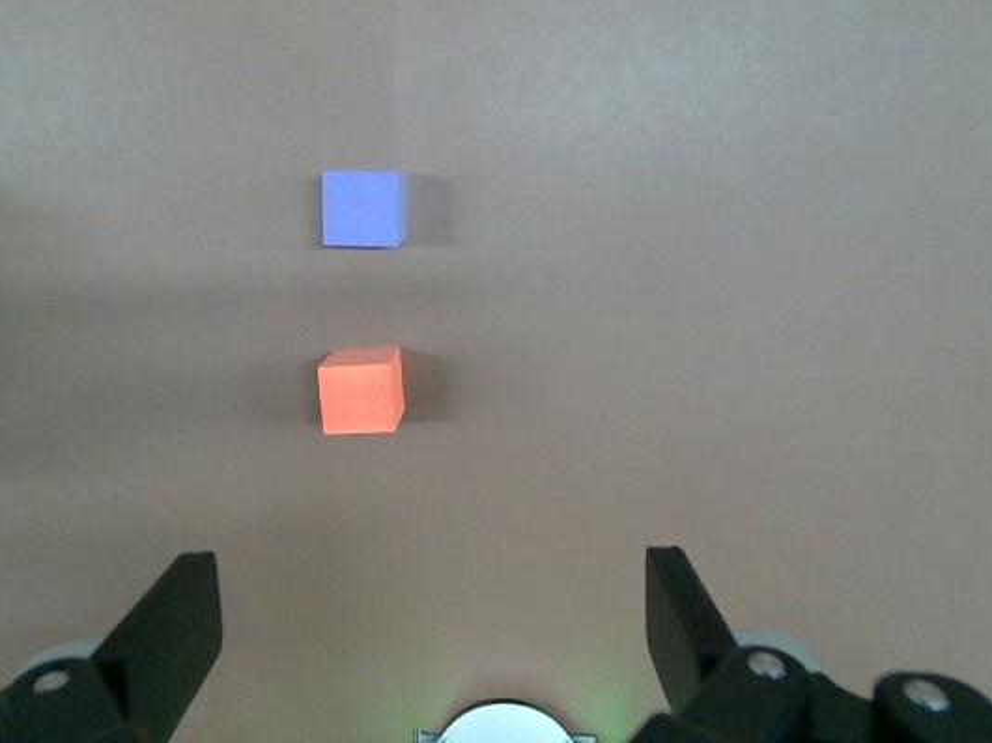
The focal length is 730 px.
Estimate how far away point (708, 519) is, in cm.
68.7
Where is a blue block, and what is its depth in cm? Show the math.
Location: (361, 200)
Endpoints: (324, 209), (404, 209)
Size in pixels = 404 − 324 = 80 px
Physical size ≈ 6.5 cm
Depth = focal length × physical size ÷ size in pixels = 730 × 6.5 ÷ 80 = 59.3 cm
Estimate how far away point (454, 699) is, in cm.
73.6
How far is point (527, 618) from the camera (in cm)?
71.5
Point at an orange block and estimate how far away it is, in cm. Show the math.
Location: (361, 398)
Endpoints: (320, 392), (402, 389)
Size in pixels = √((402 − 320)² + (392 − 389)²) = 82 px
Physical size ≈ 7.0 cm
Depth = focal length × physical size ÷ size in pixels = 730 × 7.0 ÷ 82 = 62.3 cm
